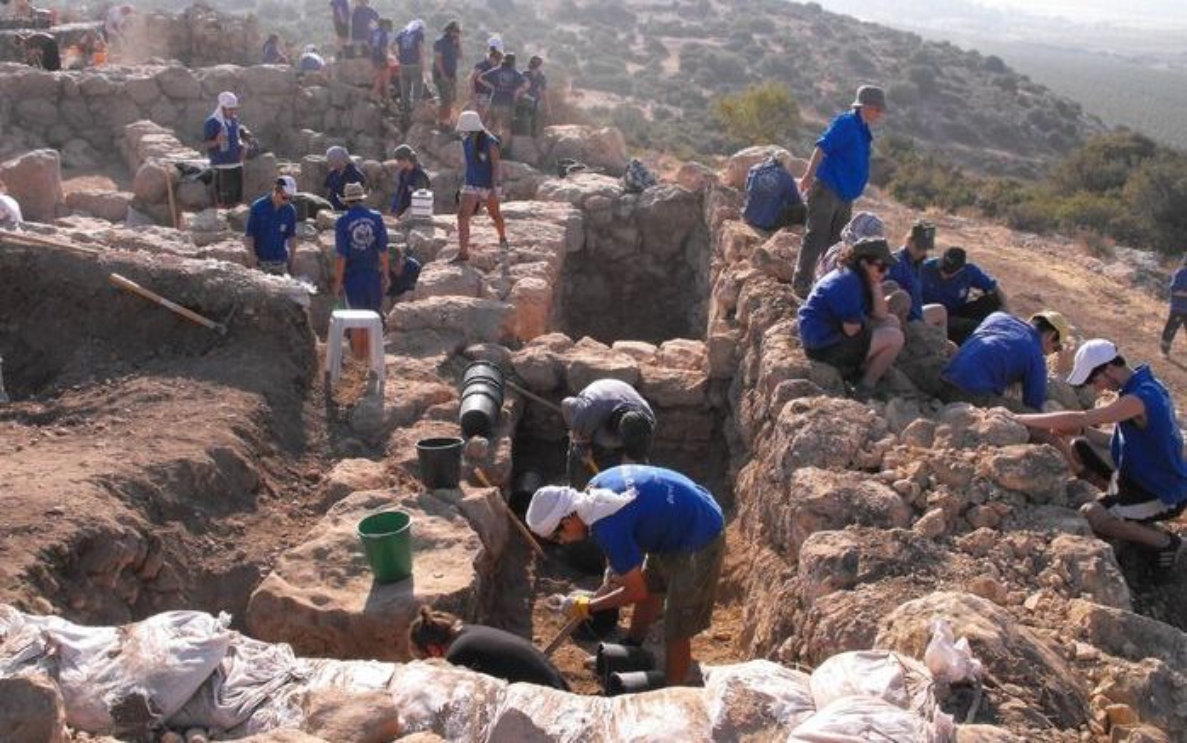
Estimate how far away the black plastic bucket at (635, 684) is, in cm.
549.6
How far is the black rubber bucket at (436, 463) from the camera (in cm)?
702.7
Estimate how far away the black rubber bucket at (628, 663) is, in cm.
584.8
